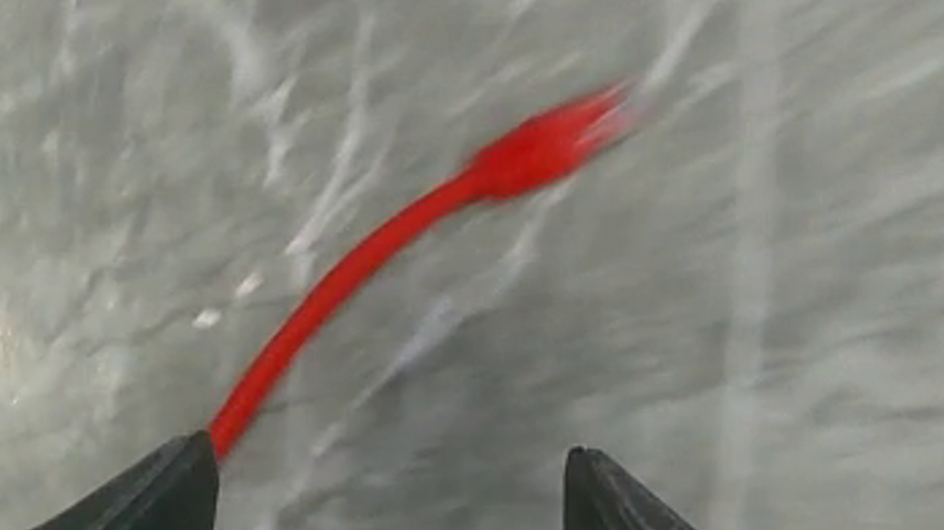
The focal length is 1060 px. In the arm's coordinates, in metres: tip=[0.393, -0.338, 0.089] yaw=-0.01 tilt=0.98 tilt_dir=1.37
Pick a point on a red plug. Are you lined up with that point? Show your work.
Red plug: pixel (563, 141)
Going straight down, the gripper lands at: (302, 449)
Gap right in the picture ≈ 0.058 m
Gap up in the picture ≈ 0.070 m
Picture right, in the arm's axes = (cos(yaw), sin(yaw)) = (cos(-0.01), sin(-0.01)) = (1.000, -0.010)
Picture up, in the arm's axes = (-sin(yaw), cos(yaw)) = (0.010, 1.000)
Move = gap right × picture right + gap up × picture up = 0.058 × (1.000, -0.010) + 0.070 × (0.010, 1.000) = (0.059, 0.069) m
Target = tip + move = (0.393, -0.338) + (0.059, 0.069) = (0.452, -0.269) m
Length of the move = √(0.059² + 0.069²) = 0.091 m
Lined up (within 0.02 m)? 0.091 ≥ 0.02, so no
